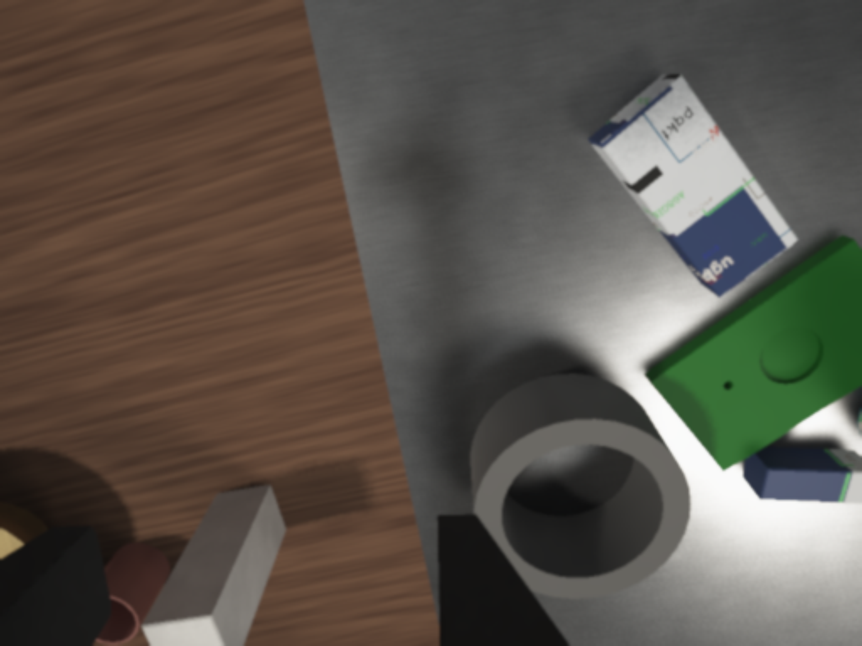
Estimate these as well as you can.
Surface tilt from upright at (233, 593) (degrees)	0°
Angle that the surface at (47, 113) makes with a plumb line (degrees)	90°
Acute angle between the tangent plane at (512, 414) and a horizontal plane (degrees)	90°
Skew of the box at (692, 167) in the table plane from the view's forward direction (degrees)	46°
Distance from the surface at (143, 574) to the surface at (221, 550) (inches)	3 inches
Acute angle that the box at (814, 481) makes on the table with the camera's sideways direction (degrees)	2°
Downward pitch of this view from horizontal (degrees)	70°
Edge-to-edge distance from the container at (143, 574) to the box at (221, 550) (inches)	2 inches
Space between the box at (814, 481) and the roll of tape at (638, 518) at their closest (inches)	2 inches
